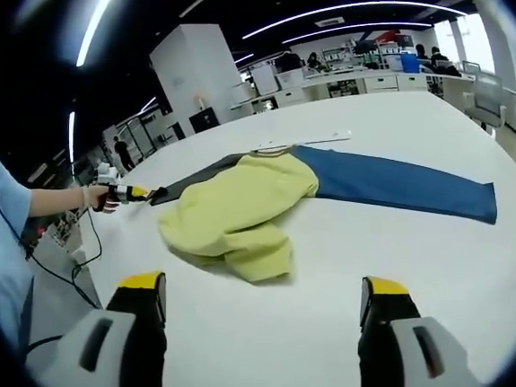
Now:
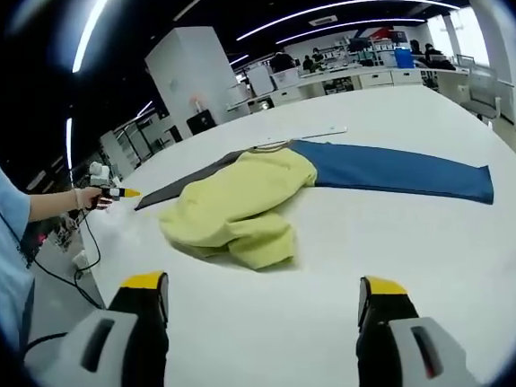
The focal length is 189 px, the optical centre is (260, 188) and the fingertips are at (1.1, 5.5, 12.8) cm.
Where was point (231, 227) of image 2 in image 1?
[228, 239]
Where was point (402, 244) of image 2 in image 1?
[402, 263]
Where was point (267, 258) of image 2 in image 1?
[263, 271]
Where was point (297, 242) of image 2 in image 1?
[294, 256]
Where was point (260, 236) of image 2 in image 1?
[256, 249]
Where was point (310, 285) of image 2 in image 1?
[305, 300]
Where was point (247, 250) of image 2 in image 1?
[243, 262]
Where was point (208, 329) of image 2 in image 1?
[204, 339]
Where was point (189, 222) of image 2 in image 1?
[187, 228]
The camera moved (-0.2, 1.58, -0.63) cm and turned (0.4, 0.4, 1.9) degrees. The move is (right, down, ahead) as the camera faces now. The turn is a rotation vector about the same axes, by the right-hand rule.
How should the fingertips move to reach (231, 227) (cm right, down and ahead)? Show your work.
Match in image 1: (228, 239)
Lens distortion: small
Corrected for the turn = (228, 239) rotated by (-0.4, -0.4, -1.9) degrees = (228, 242)
Disparity in y = 242 − 227 = 15 px
Pixels from centre = 242 − 188 = 54 px
Depth = (focal length × move down − pixels from centre × move ahead) ÷ disparity = (189 × 1.58 − 54 × (-0.63)) ÷ 15 = (298.62 − (-34.02)) ÷ 15 = 332.64 ÷ 15 = 22.2 cm
Right of the camera = (x − centre x) × depth ÷ focal length = (231 − 260) × 22.2 ÷ 189 = -3.4 cm
Down from the camera = (y − centre y) × depth ÷ focal length = (227 − 188) × 22.2 ÷ 189 = 4.6 cm
From the fingertips = (right, down, depth) − fingertips = (-3.4, 4.6, 22.2) − (1.1, 5.5, 12.8) = (-4.5, -0.9, 9.4) cm
Is that point where the fingertips would close? no
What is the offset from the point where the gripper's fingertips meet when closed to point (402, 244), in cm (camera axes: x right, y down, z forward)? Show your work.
Match in image 1: (402, 263)
Lens distortion: too large to triangulate
Depth ≈ 14.9 cm
Right of the camera ≈ 14.7 cm
Down from the camera ≈ 5.9 cm
From the fingertips = (right, down, depth) − fingertips = (14.7, 5.9, 14.9) − (1.1, 5.5, 12.8) = (13.6, 0.4, 2.1) cm
Is that point where the fingertips would close? no
